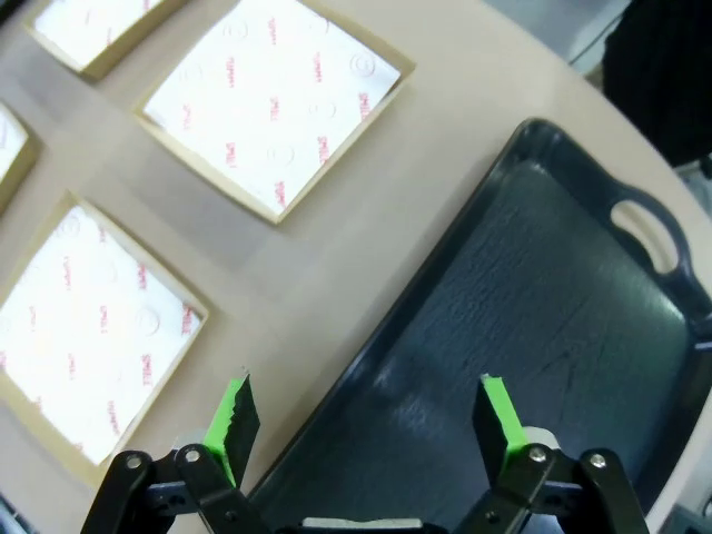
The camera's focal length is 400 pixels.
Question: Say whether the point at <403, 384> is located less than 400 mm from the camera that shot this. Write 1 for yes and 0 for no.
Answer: 1

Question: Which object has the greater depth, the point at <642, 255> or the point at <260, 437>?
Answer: Farther: the point at <642, 255>

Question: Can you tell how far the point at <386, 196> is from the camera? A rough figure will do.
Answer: I'd say 253 mm.

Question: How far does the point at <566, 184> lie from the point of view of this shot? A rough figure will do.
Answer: That's 274 mm.

